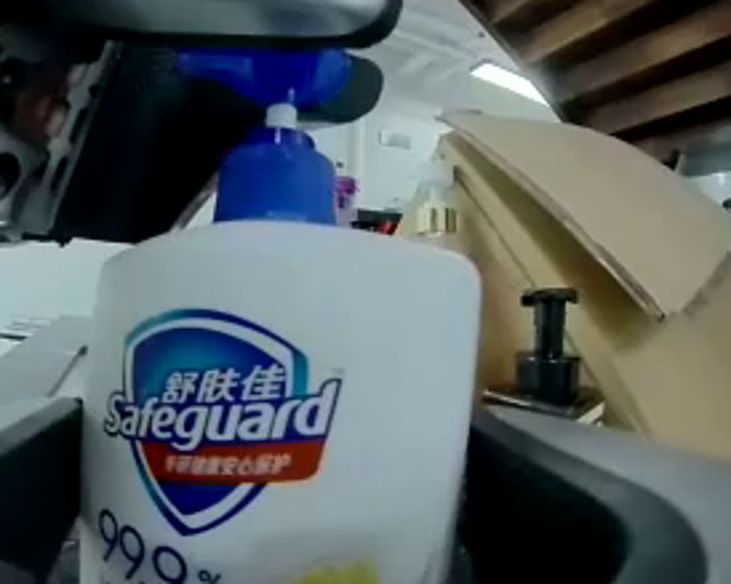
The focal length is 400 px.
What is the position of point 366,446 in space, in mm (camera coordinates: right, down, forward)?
(1, 29, 77)

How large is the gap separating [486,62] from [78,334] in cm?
306.0

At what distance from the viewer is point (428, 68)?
287.7cm

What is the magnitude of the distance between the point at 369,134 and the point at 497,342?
2796 millimetres

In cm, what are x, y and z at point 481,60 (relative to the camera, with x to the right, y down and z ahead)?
(92.0, -163.9, 266.8)

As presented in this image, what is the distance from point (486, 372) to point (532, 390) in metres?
0.115

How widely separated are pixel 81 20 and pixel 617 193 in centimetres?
44.1

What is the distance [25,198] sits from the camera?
105 mm

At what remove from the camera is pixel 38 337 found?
0.497m

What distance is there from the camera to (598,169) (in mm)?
405

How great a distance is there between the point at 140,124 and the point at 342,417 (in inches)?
4.74

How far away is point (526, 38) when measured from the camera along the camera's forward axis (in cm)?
176.8

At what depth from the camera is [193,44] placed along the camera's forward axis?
0.244 ft

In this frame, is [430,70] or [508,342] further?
[430,70]

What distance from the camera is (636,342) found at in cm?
30.4

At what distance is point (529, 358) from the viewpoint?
291mm

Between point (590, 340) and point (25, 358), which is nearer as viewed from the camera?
point (590, 340)

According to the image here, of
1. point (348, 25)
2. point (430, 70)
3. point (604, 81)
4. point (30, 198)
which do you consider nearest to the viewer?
point (348, 25)

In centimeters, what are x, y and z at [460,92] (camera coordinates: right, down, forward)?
(90.5, -172.7, 334.1)

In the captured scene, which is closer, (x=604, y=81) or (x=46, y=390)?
(x=46, y=390)

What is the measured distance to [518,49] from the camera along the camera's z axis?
1.814 meters

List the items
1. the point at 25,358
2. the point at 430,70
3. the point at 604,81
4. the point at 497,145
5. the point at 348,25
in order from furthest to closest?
the point at 430,70, the point at 604,81, the point at 25,358, the point at 497,145, the point at 348,25

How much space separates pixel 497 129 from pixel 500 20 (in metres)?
1.781
